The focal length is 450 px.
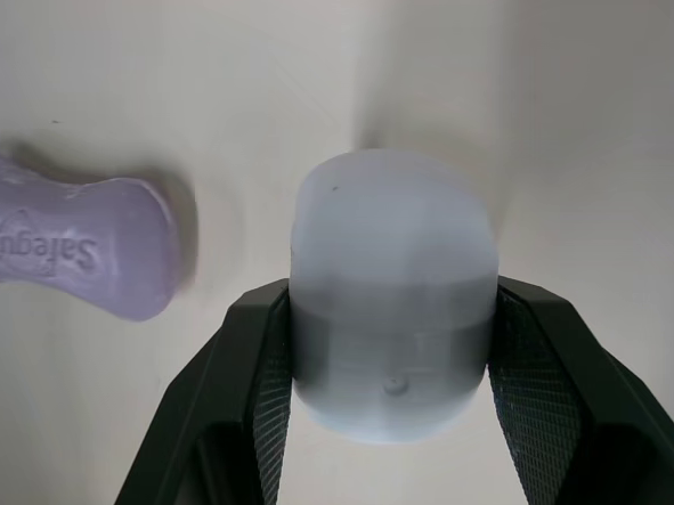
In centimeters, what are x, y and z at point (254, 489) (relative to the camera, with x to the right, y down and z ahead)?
(-1.2, 3.4, 6.4)

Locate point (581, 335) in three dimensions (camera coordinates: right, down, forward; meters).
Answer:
(0.038, 0.013, 0.068)

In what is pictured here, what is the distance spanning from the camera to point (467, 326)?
0.265 ft

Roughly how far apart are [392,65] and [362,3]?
0.02 m

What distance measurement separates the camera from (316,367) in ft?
0.27

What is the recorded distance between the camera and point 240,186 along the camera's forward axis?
0.16m

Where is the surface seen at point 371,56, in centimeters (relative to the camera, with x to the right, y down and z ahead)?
(1.0, -5.7, 13.1)

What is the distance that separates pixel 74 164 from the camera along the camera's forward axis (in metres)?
0.18

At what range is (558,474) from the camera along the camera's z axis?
64 mm

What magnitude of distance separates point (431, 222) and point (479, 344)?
0.03 meters

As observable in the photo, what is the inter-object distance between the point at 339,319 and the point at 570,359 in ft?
0.12

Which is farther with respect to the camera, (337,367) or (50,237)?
(50,237)

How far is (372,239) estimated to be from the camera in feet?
0.26

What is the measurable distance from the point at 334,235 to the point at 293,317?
0.02 m

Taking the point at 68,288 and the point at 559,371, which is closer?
the point at 559,371

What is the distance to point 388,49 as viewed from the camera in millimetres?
129

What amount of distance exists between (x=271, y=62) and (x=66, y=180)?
0.10m

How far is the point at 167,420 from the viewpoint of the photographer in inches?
2.47

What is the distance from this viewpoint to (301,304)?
83mm

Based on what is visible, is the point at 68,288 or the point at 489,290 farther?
the point at 68,288
